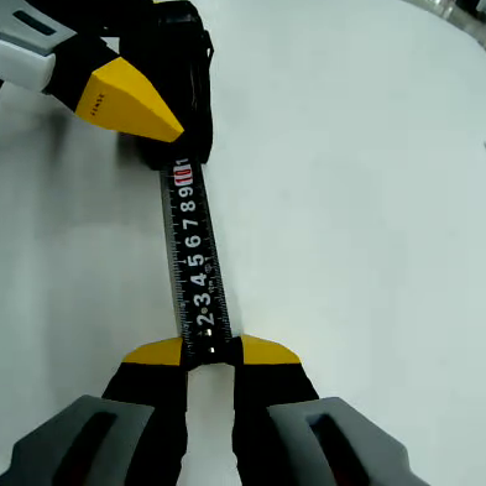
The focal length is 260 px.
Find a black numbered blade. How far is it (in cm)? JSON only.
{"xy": [200, 306], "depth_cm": 11.2}
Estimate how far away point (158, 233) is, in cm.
14.6
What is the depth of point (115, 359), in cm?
11.8
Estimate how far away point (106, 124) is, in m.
0.109
